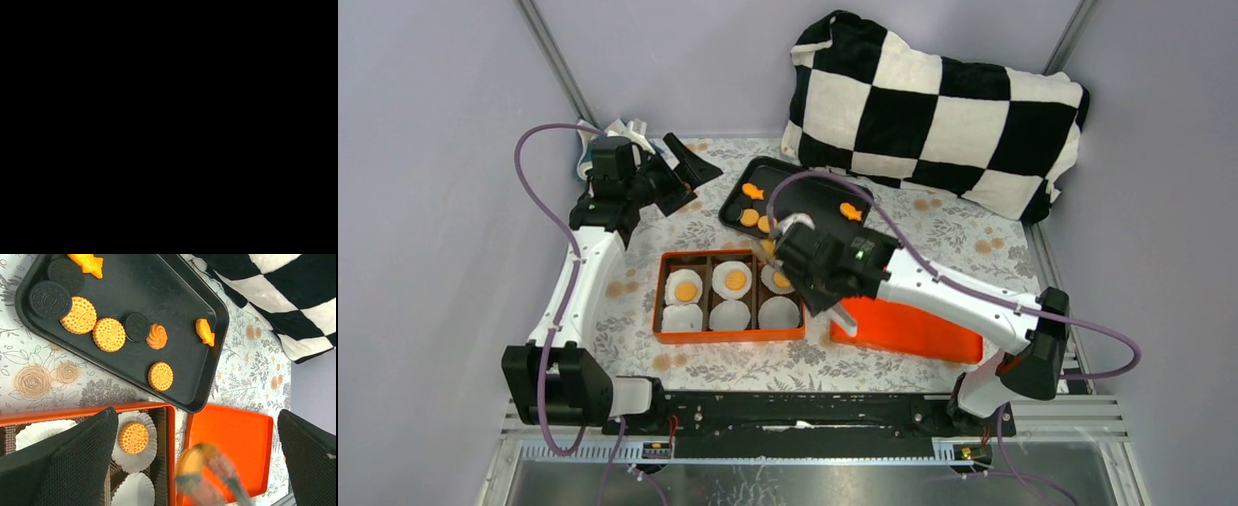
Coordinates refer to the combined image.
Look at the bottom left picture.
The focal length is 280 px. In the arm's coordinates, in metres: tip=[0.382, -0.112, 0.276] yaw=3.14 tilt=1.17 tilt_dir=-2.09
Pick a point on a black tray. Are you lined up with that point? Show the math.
Black tray: pixel (141, 279)
Spot straight below the gripper: (31, 400)
Offset right in the image: about 0.150 m
Offset up in the image: about 0.191 m
Image right, in the arm's axes = (cos(yaw), sin(yaw)) = (cos(3.14), sin(3.14)) = (-1.000, 0.002)
Image up, in the arm's axes = (-sin(yaw), cos(yaw)) = (-0.002, -1.000)
Move = offset right * image right + offset up * image up = 0.150 * (-1.000, 0.002) + 0.191 * (-0.002, -1.000) = (-0.150, -0.191) m
Target = tip + move = (0.382, -0.112) + (-0.150, -0.191) = (0.232, -0.303) m
Distance to move = sqrt((-0.150)^2 + (-0.191)^2) = 0.243 m
Lined up (within 0.02 m)? 0.243 >= 0.02, so no
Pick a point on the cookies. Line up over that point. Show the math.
Cookies: pixel (109, 334)
Spot straight below the gripper: (31, 400)
Offset right in the image: about 0.090 m
Offset up in the image: about 0.091 m
Image right, in the arm's axes = (cos(yaw), sin(yaw)) = (cos(3.14), sin(3.14)) = (-1.000, 0.002)
Image up, in the arm's axes = (-sin(yaw), cos(yaw)) = (-0.002, -1.000)
Move = offset right * image right + offset up * image up = 0.090 * (-1.000, 0.002) + 0.091 * (-0.002, -1.000) = (-0.090, -0.091) m
Target = tip + move = (0.382, -0.112) + (-0.090, -0.091) = (0.292, -0.203) m
Distance to move = sqrt((-0.090)^2 + (-0.091)^2) = 0.128 m
Lined up before the move (within 0.02 m)? 0.128 >= 0.02, so no
